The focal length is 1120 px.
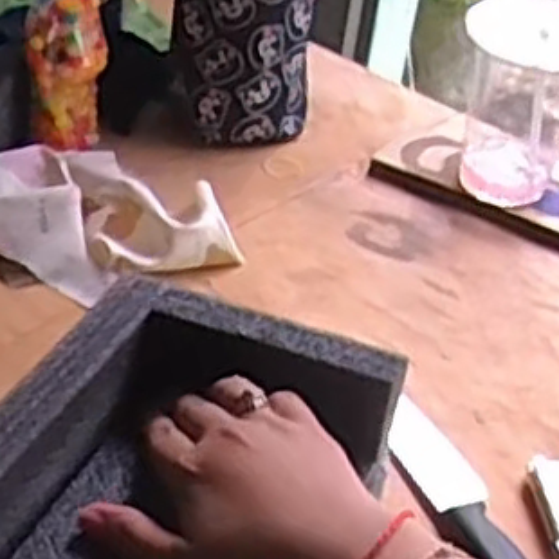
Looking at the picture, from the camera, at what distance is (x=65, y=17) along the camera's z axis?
85.4 centimetres

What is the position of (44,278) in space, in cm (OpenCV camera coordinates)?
(-16.6, -0.1, 78.6)

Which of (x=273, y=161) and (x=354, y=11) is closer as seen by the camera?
(x=273, y=161)

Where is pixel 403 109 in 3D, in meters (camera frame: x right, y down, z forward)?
(0.116, -0.160, 1.071)

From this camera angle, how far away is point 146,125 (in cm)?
98.5

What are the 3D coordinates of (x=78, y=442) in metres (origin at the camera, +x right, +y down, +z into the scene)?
(-0.091, 0.074, 0.501)

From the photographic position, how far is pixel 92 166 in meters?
0.86

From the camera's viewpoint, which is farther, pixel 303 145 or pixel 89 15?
pixel 303 145

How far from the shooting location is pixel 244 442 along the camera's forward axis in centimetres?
46.9

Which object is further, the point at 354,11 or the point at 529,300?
the point at 354,11

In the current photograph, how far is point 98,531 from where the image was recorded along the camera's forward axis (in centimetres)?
46.8

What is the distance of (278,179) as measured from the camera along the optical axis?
94.3cm

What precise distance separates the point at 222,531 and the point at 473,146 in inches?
23.13

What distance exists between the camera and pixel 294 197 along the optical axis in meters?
0.93

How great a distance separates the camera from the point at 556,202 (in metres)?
0.94

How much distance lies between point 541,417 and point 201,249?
0.27 meters

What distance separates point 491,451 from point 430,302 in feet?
0.53

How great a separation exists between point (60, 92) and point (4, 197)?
0.12 m

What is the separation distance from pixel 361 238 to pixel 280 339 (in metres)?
0.37

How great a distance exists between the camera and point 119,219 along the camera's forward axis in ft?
2.68

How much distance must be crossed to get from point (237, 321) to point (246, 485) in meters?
0.11

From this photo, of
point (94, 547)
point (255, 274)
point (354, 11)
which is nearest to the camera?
point (94, 547)

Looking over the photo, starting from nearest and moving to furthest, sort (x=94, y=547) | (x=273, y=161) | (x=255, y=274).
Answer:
1. (x=94, y=547)
2. (x=255, y=274)
3. (x=273, y=161)
